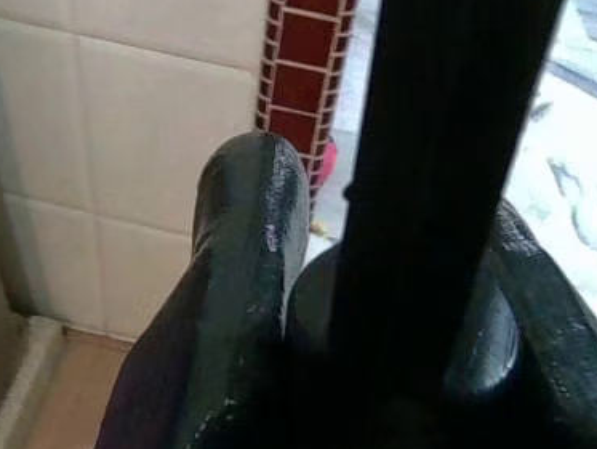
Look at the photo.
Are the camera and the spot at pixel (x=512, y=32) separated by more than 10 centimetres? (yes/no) No.
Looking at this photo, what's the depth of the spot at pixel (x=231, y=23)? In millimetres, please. About 531 millimetres.
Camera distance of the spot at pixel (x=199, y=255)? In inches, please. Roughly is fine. About 3 inches.
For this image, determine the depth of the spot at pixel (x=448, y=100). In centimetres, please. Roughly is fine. About 6 centimetres.
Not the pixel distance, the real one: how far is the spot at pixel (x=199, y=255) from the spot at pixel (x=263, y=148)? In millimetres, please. About 25 millimetres.
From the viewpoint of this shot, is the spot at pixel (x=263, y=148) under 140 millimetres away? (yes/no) Yes.
